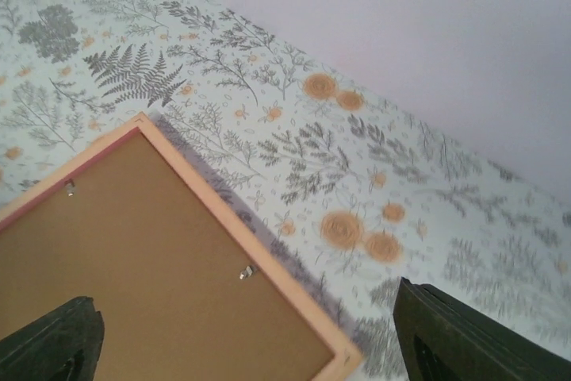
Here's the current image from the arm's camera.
What's the camera's distance to the small metal clip located at 251,270, in centimetres? Roughly is fine. Leave out the unit.

31

